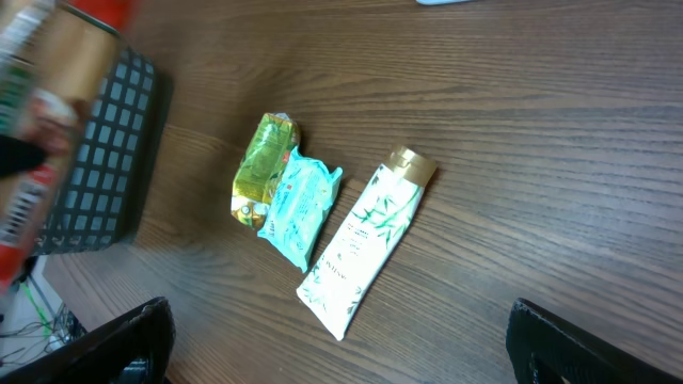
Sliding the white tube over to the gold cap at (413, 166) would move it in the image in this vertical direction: up.
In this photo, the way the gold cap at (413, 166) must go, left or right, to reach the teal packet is left.
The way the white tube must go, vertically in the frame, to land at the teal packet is up.
